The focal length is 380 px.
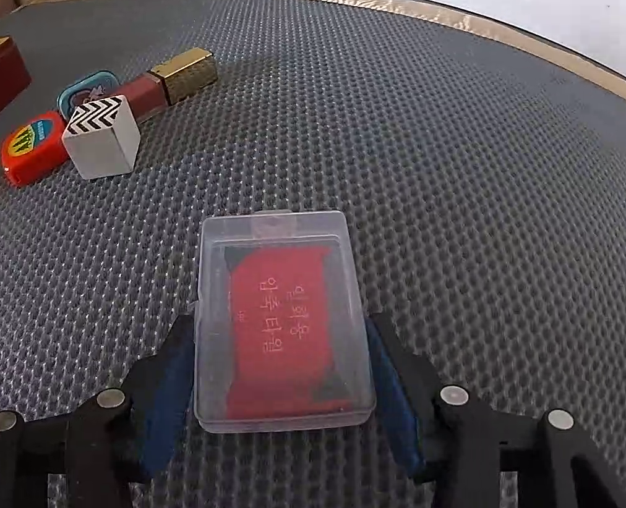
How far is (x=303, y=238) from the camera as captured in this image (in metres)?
0.130

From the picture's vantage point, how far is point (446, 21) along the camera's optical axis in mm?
290

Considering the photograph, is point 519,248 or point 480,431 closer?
point 480,431

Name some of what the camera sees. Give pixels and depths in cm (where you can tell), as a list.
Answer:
- clear case [281, 327]
- cube [102, 138]: 15.7 cm

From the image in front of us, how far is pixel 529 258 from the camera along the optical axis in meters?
0.156

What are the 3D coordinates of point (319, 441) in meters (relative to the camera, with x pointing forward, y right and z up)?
(0.116, 0.003, -0.062)

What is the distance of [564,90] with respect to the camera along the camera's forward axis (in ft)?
0.788

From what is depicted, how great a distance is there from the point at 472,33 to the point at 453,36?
0.078 feet

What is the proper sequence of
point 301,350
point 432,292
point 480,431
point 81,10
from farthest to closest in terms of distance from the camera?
1. point 81,10
2. point 432,292
3. point 301,350
4. point 480,431

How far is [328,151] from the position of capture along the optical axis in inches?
7.51

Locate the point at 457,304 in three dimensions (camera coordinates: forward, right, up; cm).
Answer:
(14.4, 5.8, -2.1)

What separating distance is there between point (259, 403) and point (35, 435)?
0.193 feet

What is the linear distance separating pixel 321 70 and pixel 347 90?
3.0cm

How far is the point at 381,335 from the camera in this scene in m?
0.103

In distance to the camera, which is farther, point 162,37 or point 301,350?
point 162,37

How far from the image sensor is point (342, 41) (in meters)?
0.263

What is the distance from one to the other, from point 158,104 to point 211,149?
0.055m

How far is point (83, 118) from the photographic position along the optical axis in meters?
0.158
